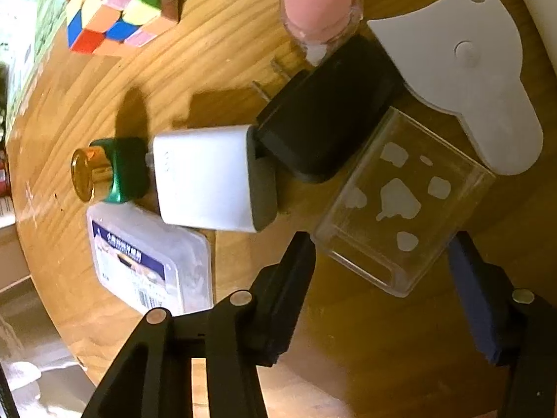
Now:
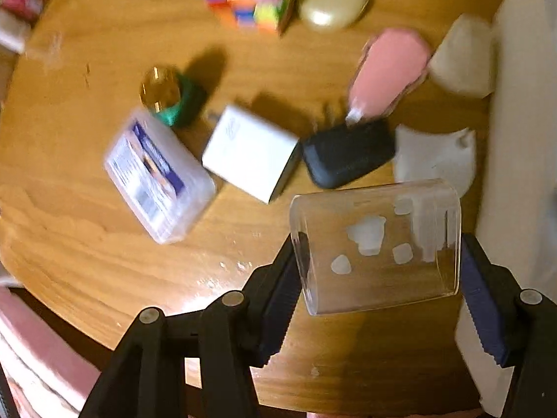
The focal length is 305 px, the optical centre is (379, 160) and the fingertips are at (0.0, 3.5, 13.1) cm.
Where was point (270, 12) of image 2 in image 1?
[141, 5]
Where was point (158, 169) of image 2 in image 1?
[134, 260]
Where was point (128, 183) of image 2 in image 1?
[124, 289]
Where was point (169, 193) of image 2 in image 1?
[156, 280]
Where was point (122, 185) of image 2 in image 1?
[122, 293]
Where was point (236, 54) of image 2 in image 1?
[148, 75]
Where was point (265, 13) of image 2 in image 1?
[136, 10]
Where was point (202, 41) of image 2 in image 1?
[116, 90]
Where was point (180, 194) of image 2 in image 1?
[165, 276]
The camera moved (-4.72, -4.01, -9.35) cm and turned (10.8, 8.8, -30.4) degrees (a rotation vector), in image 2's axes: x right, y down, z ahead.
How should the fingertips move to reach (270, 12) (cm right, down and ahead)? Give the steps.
In image 1: (141, 5)
Lens distortion: too large to triangulate
Estimated depth: about 18.5 cm
Right of the camera: about -7.6 cm
Down from the camera: about -10.4 cm
Offset = (right, down, depth) - fingertips = (-7.6, -10.4, 18.5) - (0.0, 3.5, 13.1) = (-7.6, -13.9, 5.4) cm
If I closed now, would that point be between the fingertips? no
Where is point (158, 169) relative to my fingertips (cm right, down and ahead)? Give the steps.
In image 1: (134, 260)
Lens distortion: too large to triangulate
Estimated depth: about 17.2 cm
Right of the camera: about -15.4 cm
Down from the camera: about 0.6 cm
Offset = (right, down, depth) - fingertips = (-15.4, 0.6, 17.2) - (0.0, 3.5, 13.1) = (-15.4, -2.9, 4.1) cm
If I closed now, would that point be between the fingertips? no
